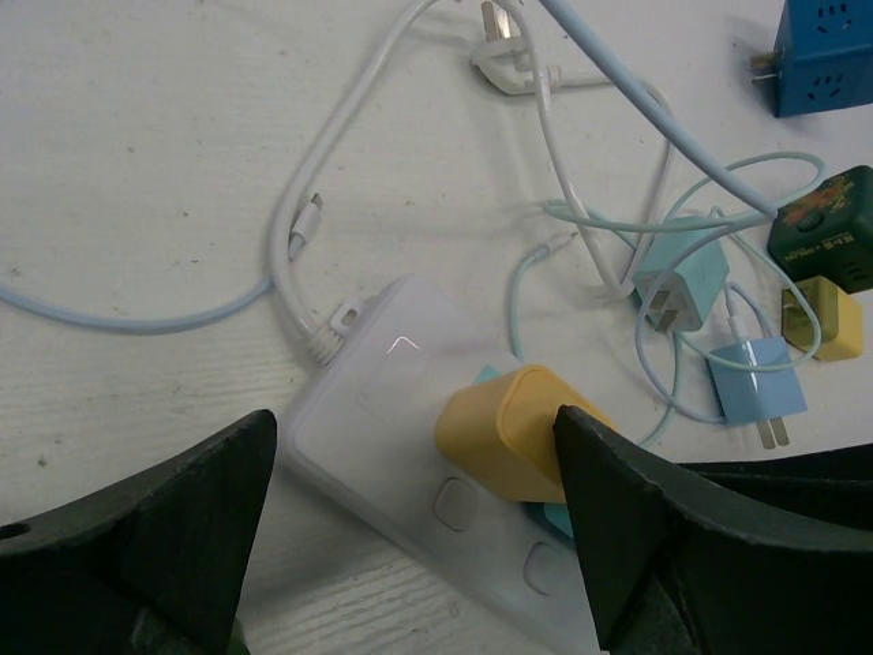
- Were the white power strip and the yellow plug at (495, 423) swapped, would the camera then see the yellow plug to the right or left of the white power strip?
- left
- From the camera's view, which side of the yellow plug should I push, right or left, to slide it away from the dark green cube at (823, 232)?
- right
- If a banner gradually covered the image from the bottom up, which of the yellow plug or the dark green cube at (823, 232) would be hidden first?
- the yellow plug
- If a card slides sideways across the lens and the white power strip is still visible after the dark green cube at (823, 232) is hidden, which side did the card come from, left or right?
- right
